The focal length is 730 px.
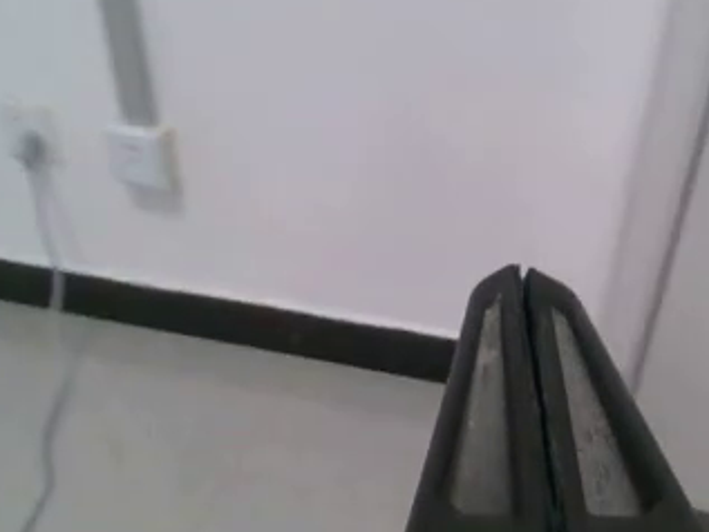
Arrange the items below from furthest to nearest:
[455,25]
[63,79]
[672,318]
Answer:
[63,79]
[455,25]
[672,318]

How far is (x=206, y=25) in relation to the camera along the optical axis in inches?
29.35

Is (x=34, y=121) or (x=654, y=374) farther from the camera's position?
(x=34, y=121)

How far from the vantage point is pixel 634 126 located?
25.99 inches

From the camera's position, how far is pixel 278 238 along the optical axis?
2.745 ft

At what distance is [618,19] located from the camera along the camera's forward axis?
2.057 feet

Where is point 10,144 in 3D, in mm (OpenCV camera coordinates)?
(-380, -133, 878)

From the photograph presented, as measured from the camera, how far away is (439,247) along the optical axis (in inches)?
30.82

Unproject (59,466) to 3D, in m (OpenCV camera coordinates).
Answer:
(-0.308, 0.212, 0.791)

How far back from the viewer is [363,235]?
0.804 meters

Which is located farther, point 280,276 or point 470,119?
point 280,276

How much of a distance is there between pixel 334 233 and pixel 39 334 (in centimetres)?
40.3

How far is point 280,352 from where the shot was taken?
35.16 inches

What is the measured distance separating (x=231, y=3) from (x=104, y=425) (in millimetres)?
465

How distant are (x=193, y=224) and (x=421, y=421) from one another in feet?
1.119

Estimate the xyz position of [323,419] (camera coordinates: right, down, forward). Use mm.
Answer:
(-35, 172, 809)

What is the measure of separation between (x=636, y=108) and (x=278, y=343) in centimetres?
48.9

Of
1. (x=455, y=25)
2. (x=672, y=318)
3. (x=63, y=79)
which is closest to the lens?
(x=672, y=318)

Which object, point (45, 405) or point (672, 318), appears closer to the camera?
point (672, 318)

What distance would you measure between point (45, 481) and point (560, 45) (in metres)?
0.670

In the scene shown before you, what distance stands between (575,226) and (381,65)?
0.250 metres

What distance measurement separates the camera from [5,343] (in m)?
0.933

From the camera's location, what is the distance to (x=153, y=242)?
2.916 feet
